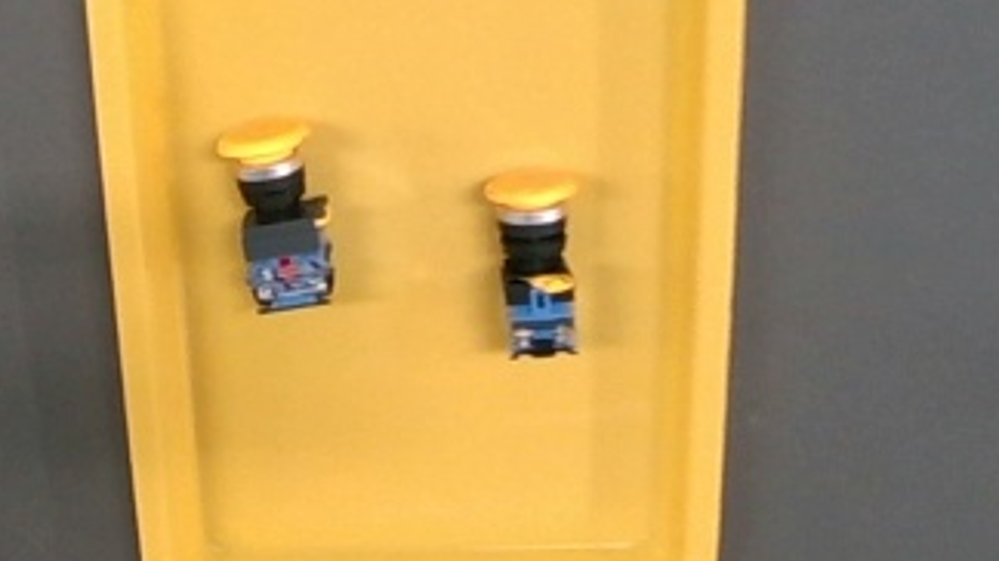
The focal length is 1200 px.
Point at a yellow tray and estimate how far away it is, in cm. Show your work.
Position in the image: (349, 460)
Endpoints: (114, 269), (731, 250)
Apparent span = sqrt((731 - 114)^2 + (269 - 250)^2) = 617 px
Physical span: about 26.6 cm
Distance = focal length * physical span / apparent span = 1200 * 26.6 / 617 = 51.7 cm
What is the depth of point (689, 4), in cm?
49.8
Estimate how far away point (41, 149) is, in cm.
53.7
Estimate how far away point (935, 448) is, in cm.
55.7
